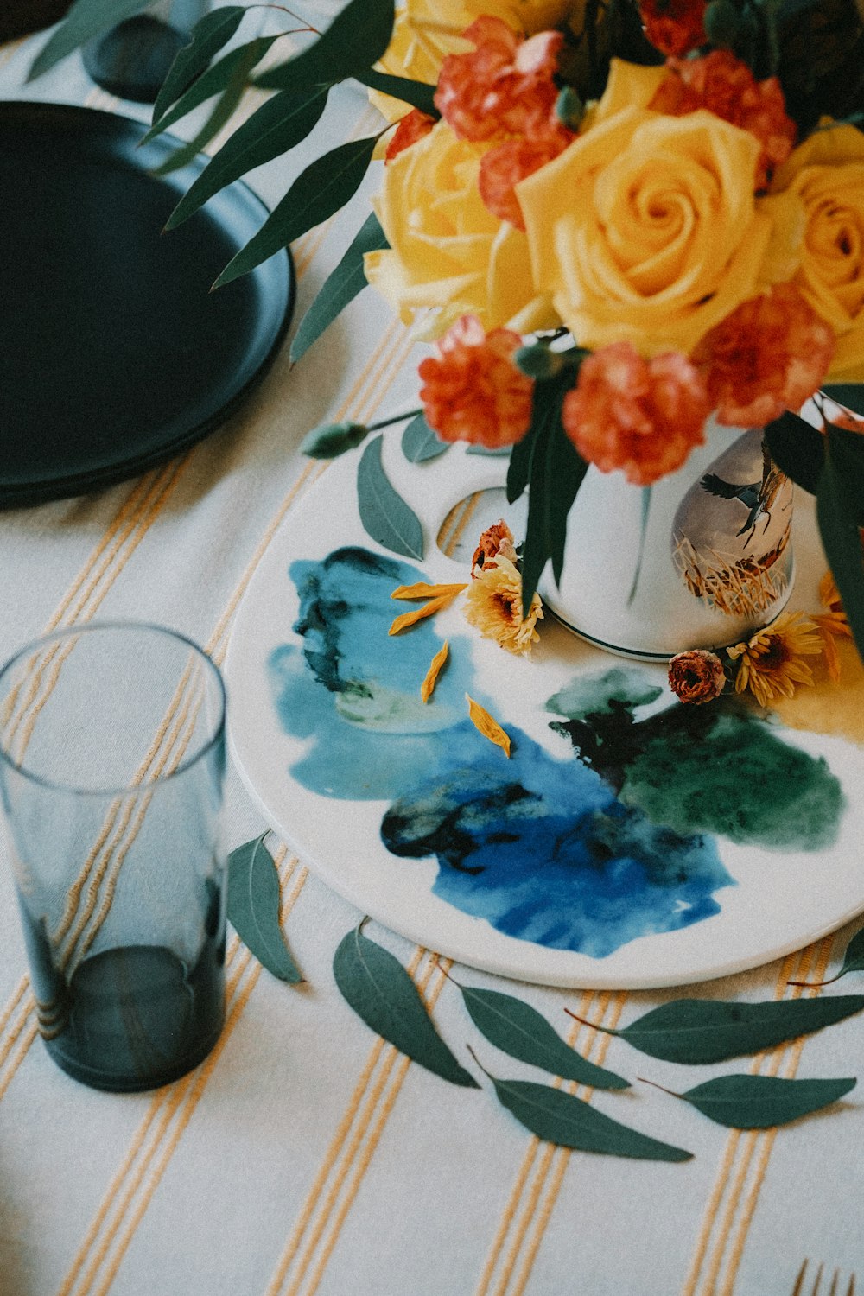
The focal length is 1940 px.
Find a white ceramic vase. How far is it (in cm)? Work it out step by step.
Position in the image: (677, 552)
Endpoints: (561, 619), (791, 487)
Span in the image = √((791 - 561)² + (619 - 487)²) = 265 px
True span ≈ 12.1 cm
Distance = focal length · true span / span in the image = 1940 · 12.1 / 265 = 88.6 cm
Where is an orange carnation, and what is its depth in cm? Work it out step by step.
Position in the image: (636, 412)
Endpoints: (563, 406), (706, 417)
Span in the image = √((706 - 563)² + (417 - 406)²) = 143 px
True span ≈ 5.0 cm
Distance = focal length · true span / span in the image = 1940 · 5.0 / 143 = 67.8 cm
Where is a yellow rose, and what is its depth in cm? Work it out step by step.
Position in the image: (646, 228)
Endpoints: (563, 321), (737, 127)
Span in the image = √((737 - 563)² + (321 - 127)²) = 261 px
True span ≈ 9.3 cm
Distance = focal length · true span / span in the image = 1940 · 9.3 / 261 = 69.1 cm
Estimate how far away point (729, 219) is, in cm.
68.1
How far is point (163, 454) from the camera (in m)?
1.017
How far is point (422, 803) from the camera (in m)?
0.866
